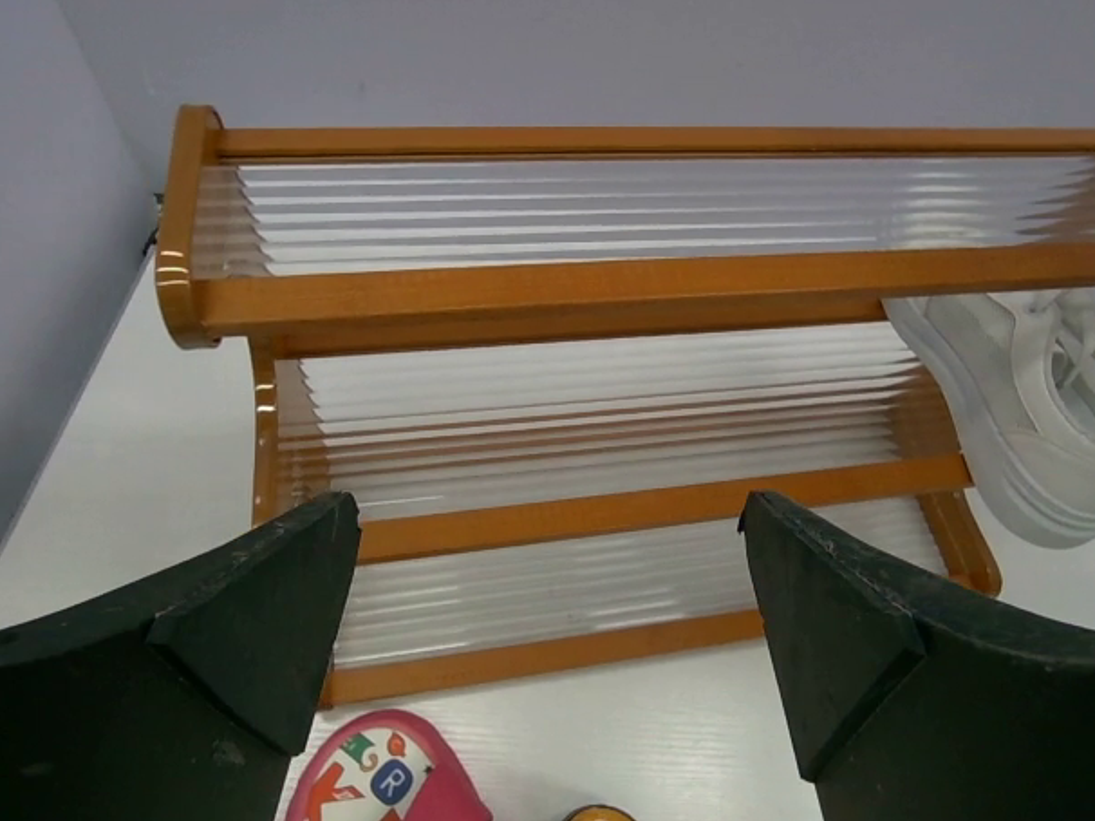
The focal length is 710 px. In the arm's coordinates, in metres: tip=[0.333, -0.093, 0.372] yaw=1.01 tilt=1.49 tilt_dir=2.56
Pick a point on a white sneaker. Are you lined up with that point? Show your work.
White sneaker: at (1052, 420)
Going straight down, the gripper lands at: (485, 767)
Gap right in the picture ≈ 0.269 m
Gap up in the picture ≈ 0.130 m
Picture right, in the arm's axes = (cos(yaw), sin(yaw)) = (cos(1.01), sin(1.01)) = (0.532, 0.847)
Picture up, in the arm's axes = (-sin(yaw), cos(yaw)) = (-0.847, 0.532)
Move = gap right × picture right + gap up × picture up = 0.269 × (0.532, 0.847) + 0.130 × (-0.847, 0.532) = (0.033, 0.297) m
New position = tip + move = (0.333, -0.093) + (0.033, 0.297) = (0.366, 0.204) m
Distance to move = √(0.033² + 0.297²) = 0.299 m
Lined up (within 0.02 m)? 0.299 ≥ 0.02, so no
